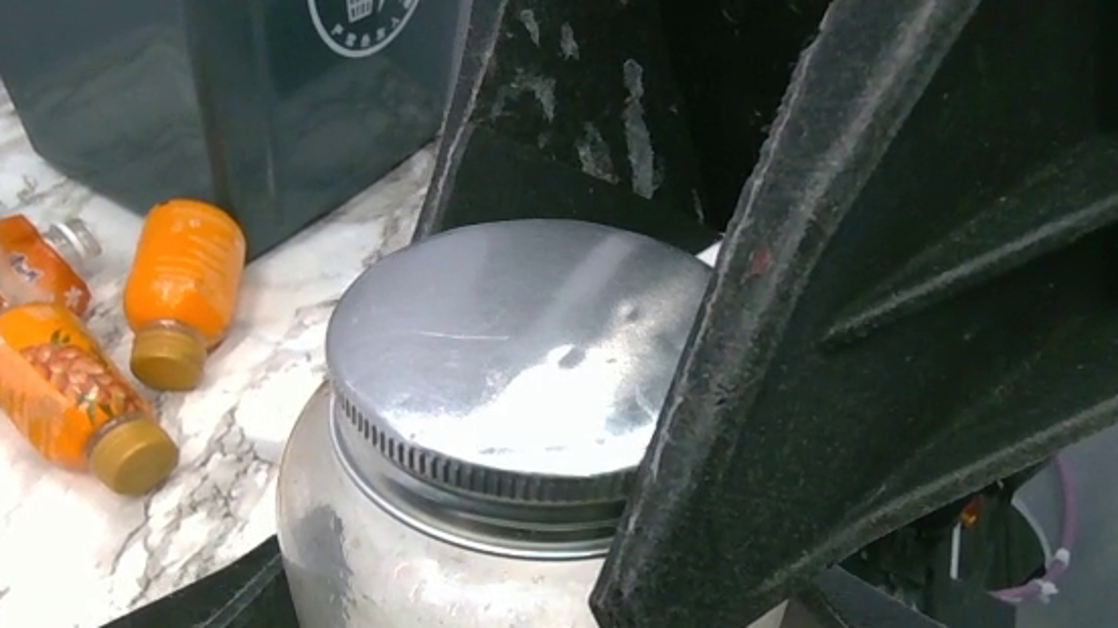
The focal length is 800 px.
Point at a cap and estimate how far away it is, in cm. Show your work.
Location: (134, 454)
Edge pixels: (106, 484), (161, 430)
Size in pixels = √((161 - 106)² + (484 - 430)²) = 77 px
Actual size ≈ 3.8 cm
Depth = focal length × actual size / size in pixels = 800 × 3.8 / 77 = 39.5 cm
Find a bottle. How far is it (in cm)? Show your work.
Location: (39, 363)
Edge pixels: (31, 441), (114, 367)
Size in pixels = √((114 - 31)² + (441 - 367)²) = 111 px
Actual size ≈ 5.8 cm
Depth = focal length × actual size / size in pixels = 800 × 5.8 / 111 = 41.8 cm
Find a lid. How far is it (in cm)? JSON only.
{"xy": [503, 353], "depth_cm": 8.8}
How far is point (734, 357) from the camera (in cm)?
7.4
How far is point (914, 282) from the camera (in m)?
0.07
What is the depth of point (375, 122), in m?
0.61
